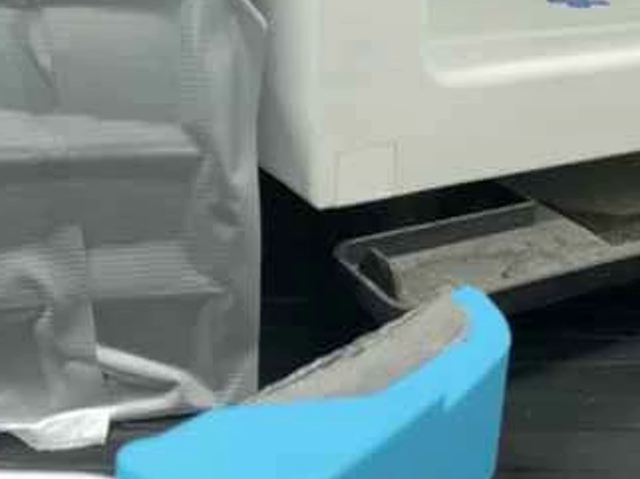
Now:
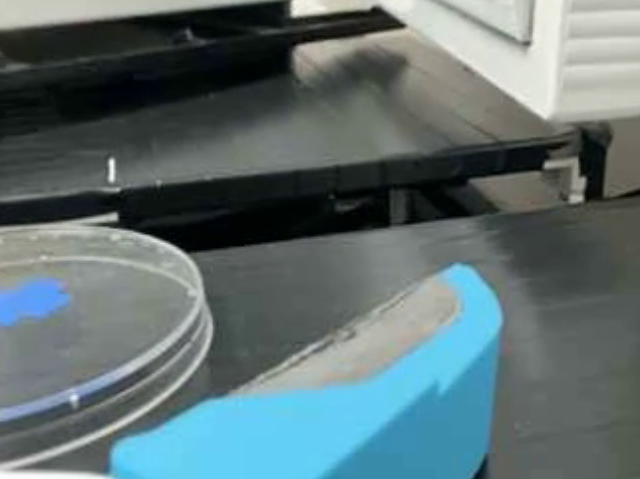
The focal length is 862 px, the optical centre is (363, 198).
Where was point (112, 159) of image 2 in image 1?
out of view
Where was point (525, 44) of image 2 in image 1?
out of view
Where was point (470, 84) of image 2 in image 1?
out of view
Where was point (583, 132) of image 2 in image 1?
out of view
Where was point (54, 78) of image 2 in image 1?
out of view
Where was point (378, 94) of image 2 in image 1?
out of view
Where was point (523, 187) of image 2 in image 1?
out of view
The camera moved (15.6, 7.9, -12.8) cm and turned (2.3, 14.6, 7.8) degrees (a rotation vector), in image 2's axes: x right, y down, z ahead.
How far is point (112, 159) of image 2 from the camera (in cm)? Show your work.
Match in image 1: out of view, so can't triangulate
Depth by eye ≈ 34.8 cm
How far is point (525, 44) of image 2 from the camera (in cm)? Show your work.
Match in image 1: out of view, so can't triangulate
Depth by eye ≈ 26.9 cm
